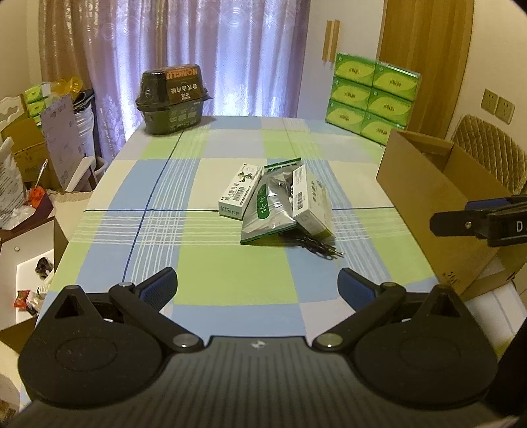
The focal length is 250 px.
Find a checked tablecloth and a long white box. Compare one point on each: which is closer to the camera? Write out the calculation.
Checked tablecloth: at (230, 269), depth ≈ 30.8 cm
Long white box: at (240, 191), depth ≈ 39.4 cm
Comparison: 30.8 < 39.4
Closer to the camera: checked tablecloth
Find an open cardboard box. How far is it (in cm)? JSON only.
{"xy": [438, 194], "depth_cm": 30.6}
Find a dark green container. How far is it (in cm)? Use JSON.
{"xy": [173, 98], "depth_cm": 53.8}
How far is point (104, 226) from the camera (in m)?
0.341
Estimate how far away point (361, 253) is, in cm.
34.3
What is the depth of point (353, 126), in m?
0.709
